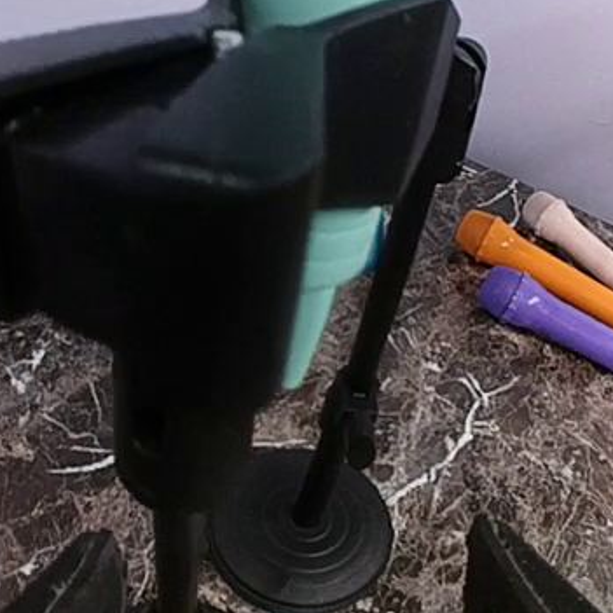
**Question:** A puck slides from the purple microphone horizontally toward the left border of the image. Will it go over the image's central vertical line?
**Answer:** Yes

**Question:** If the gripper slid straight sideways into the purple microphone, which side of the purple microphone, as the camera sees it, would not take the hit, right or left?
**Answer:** Right

